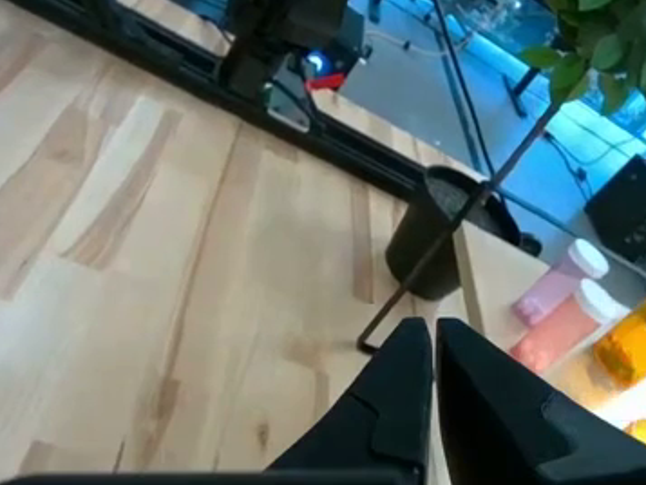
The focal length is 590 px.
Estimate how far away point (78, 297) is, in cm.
38.1
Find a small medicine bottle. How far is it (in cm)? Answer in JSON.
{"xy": [634, 350], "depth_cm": 38.9}
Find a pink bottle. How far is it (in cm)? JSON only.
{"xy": [581, 263], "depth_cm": 34.9}
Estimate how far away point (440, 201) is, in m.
0.569
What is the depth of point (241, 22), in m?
0.596
